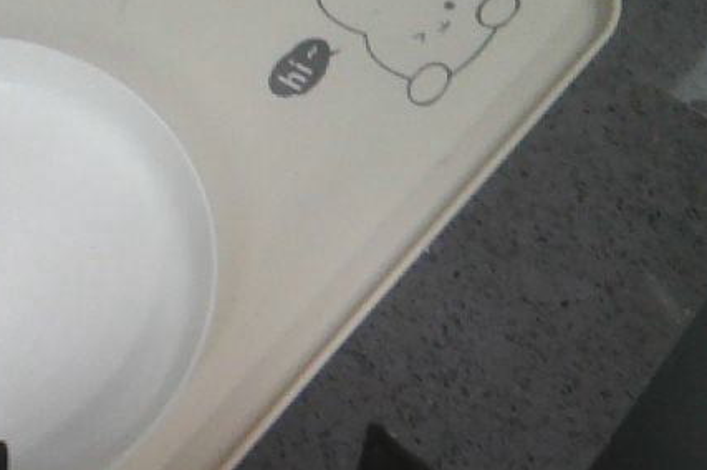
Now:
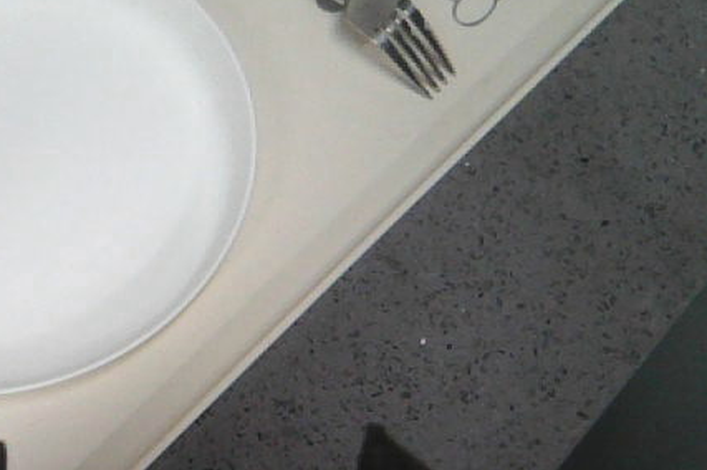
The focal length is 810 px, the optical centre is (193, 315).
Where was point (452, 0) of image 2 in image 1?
[406, 79]
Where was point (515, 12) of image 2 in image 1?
[468, 87]
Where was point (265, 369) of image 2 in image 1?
out of view
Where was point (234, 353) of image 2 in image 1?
[206, 465]
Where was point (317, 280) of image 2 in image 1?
[285, 382]
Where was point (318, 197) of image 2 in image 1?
[282, 293]
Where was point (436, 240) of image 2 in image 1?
[401, 332]
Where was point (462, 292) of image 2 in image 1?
[430, 385]
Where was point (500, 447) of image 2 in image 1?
out of view
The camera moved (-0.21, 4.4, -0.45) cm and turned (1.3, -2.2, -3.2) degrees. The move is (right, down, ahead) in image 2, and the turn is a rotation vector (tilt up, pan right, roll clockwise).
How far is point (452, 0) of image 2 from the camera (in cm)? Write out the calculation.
Same point in image 1: (406, 79)
Lens distortion: small
Without the rotation = (406, 79) rotated by (-1.3, 2.2, 3.2) degrees = (451, 109)
Shift in y = 109 - 0 = 109 px
Pixels from centre = 109 - 315 = -206 px
Depth = (focal length * move down - pixels from centre * move ahead) / shift = (810 * 4.4 - (-206) * (-0.45)) / 109 = (3564 - 92.7) / 109 = 3471.3 / 109 = 31.8 cm
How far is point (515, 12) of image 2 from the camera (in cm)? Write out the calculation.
Same point in image 1: (468, 87)
Lens distortion: small
Without the rotation = (468, 87) rotated by (-1.3, 2.2, 3.2) degrees = (513, 120)
Shift in y = 120 - 12 = 108 px
Pixels from centre = 120 - 315 = -195 px
Depth = (focal length * move down - pixels from centre * move ahead) / shift = (810 * 4.4 - (-195) * (-0.45)) / 108 = (3564 - 87.75) / 108 = 3476.25 / 108 = 32.2 cm
